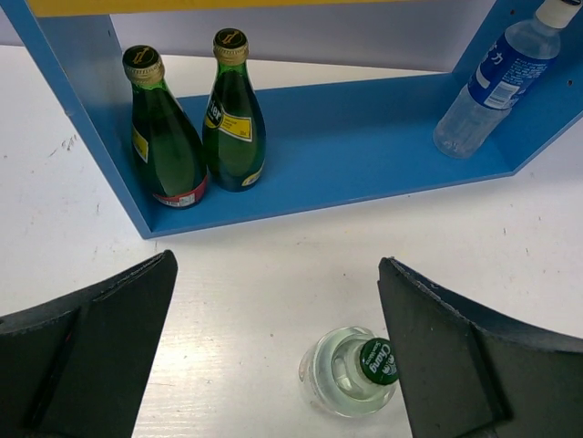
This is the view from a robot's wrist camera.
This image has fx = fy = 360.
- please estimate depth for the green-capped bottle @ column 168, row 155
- approximately 13.4 inches
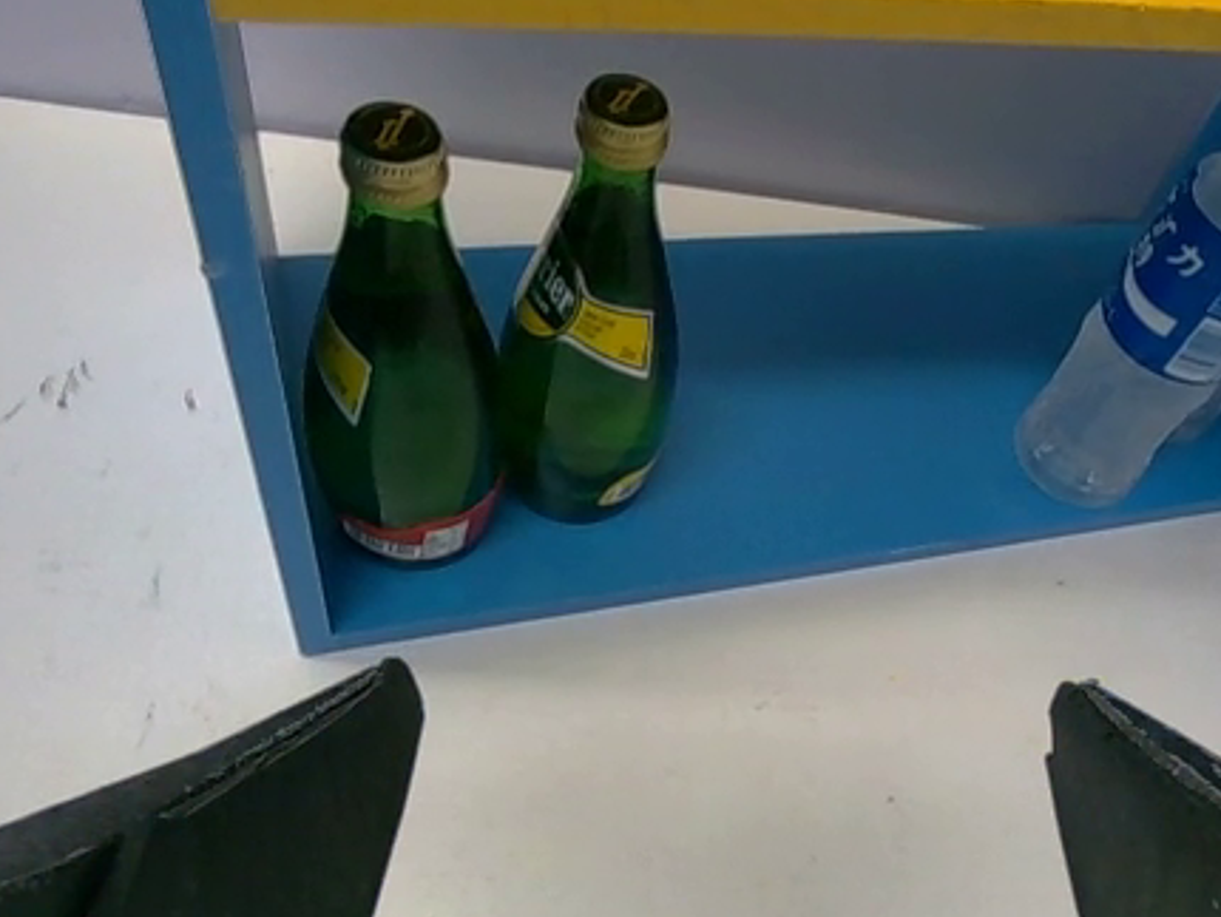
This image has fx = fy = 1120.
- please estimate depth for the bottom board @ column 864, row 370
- approximately 22.1 inches
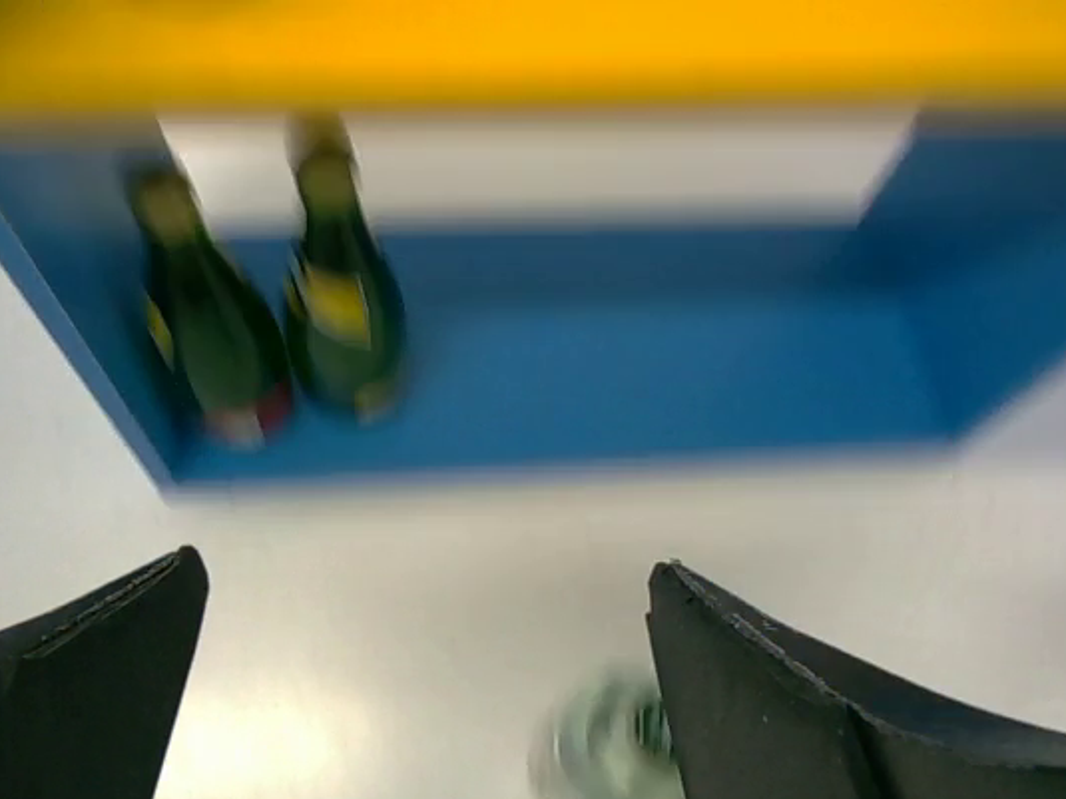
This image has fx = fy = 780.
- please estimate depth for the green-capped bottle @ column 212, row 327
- approximately 15.1 inches
